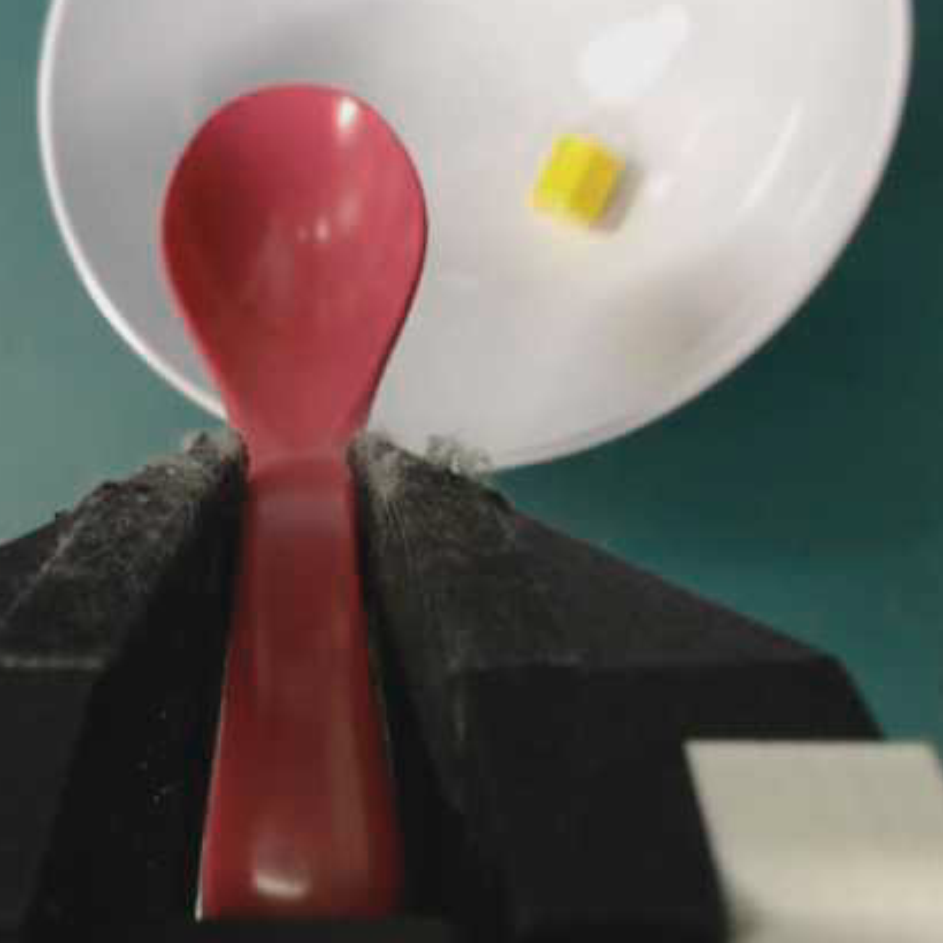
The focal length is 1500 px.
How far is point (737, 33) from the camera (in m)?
0.293
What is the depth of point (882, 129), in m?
0.237
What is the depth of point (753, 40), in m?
0.289
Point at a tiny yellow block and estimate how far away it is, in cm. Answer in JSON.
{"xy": [578, 173], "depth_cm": 29.7}
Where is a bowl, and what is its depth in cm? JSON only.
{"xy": [681, 1], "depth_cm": 30.2}
